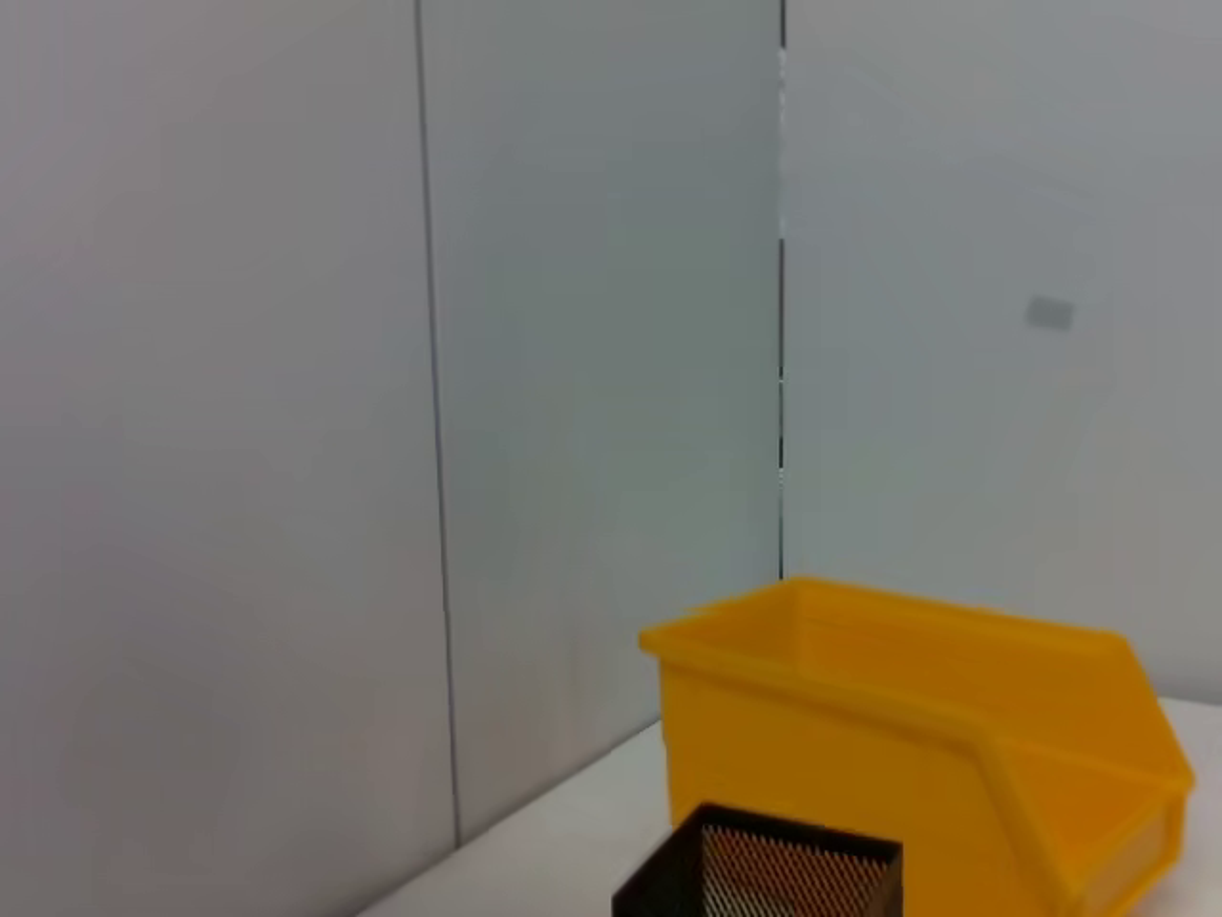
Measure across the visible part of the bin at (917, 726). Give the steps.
Actual size ≈ 23.5 cm
Edges: (663, 711), (1181, 806)
Size in the image = √((1181 − 663)² + (806 − 711)²) = 527 px
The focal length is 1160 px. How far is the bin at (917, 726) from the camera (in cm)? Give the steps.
Distance = focal length × actual size / size in the image = 1160 × 23.5 / 527 = 51.7 cm
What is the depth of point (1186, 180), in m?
0.759
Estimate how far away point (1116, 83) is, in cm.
76.9
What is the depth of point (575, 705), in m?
0.699
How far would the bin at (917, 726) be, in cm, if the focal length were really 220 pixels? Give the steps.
Distance = focal length × actual size / size in the image = 220 × 23.5 / 527 = 9.8 cm
